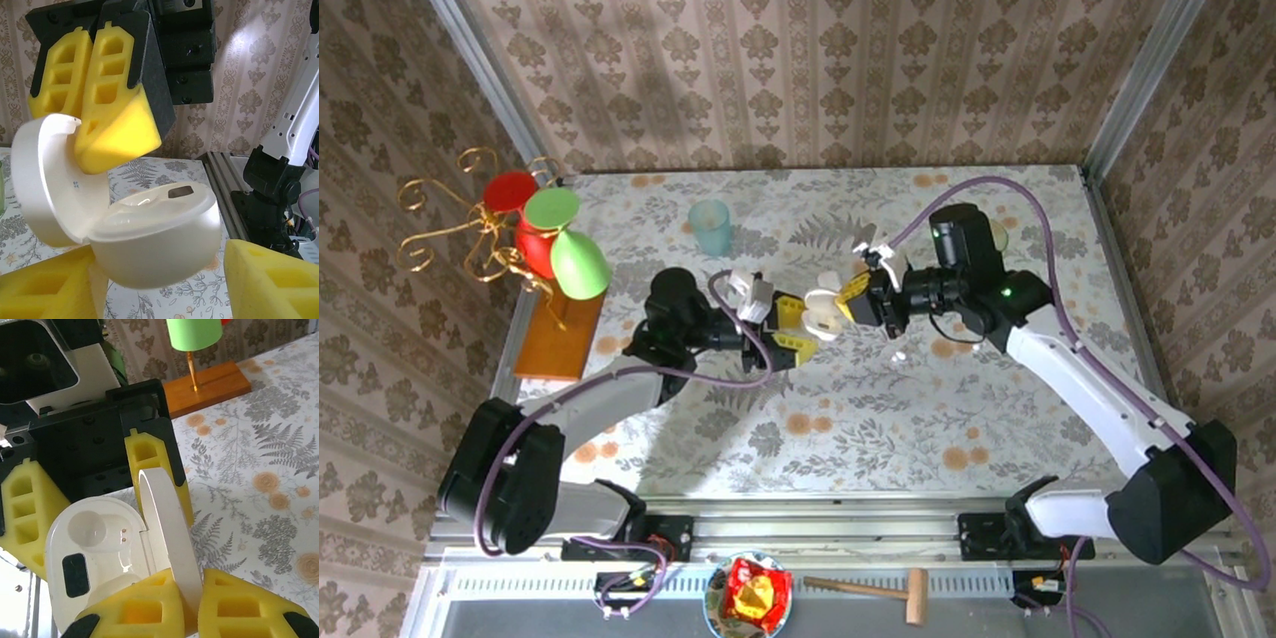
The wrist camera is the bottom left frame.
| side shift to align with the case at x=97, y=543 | 4 centimetres left. |
